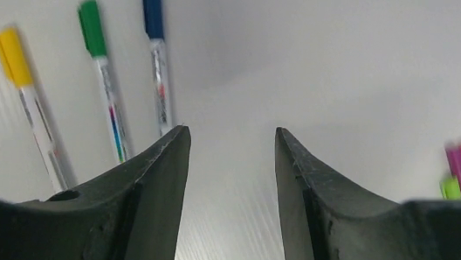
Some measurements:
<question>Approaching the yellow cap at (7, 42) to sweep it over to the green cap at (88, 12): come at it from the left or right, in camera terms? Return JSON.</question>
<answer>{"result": "left"}</answer>
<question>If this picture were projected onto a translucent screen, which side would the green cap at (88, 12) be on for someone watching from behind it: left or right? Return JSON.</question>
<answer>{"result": "right"}</answer>
